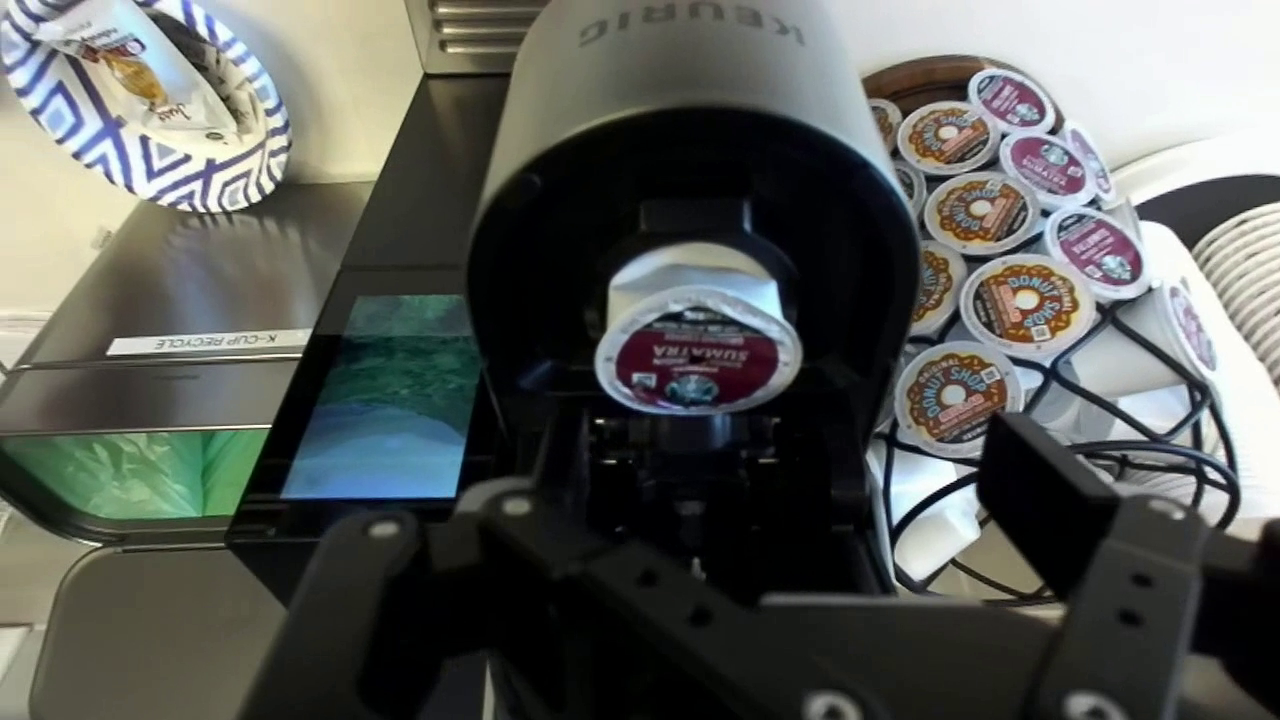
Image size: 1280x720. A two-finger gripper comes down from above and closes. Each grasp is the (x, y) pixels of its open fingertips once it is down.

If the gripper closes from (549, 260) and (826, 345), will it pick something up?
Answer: Yes

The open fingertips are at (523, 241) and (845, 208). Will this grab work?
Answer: No

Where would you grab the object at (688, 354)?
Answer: [[553, 320], [839, 282]]

